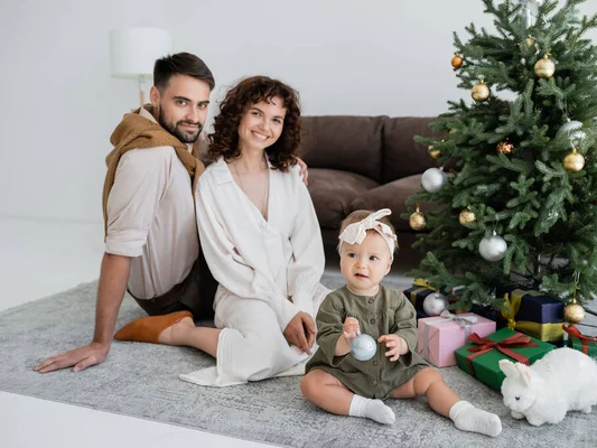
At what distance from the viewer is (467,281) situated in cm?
241

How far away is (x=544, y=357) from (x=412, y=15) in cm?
339

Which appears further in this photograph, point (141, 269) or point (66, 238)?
point (66, 238)

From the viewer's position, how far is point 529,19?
2.39 meters

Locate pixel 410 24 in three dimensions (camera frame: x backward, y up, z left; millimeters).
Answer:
(-4689, 1500, -840)

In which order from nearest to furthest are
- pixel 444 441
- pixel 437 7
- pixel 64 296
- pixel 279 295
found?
pixel 444 441
pixel 279 295
pixel 64 296
pixel 437 7

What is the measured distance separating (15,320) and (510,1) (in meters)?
2.49

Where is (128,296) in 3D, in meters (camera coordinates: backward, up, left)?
(-3.19, -0.37, 0.87)

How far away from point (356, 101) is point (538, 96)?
2.71 metres

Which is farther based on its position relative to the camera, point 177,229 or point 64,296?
point 64,296

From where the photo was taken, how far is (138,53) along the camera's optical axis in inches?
190

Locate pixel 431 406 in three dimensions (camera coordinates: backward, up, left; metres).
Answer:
(-1.85, -0.54, -0.39)

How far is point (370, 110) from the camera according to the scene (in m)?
4.95

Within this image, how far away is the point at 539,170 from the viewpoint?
7.58 ft

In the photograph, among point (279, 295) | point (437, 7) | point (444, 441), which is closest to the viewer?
point (444, 441)

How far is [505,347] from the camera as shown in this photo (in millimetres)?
2128

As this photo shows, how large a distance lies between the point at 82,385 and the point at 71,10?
464 cm

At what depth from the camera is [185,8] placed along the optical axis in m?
5.45

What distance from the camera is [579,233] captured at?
92.2 inches

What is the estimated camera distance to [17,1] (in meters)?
5.90

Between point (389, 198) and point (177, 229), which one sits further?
point (389, 198)

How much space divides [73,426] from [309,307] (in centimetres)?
92

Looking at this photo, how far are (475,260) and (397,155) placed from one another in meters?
1.92
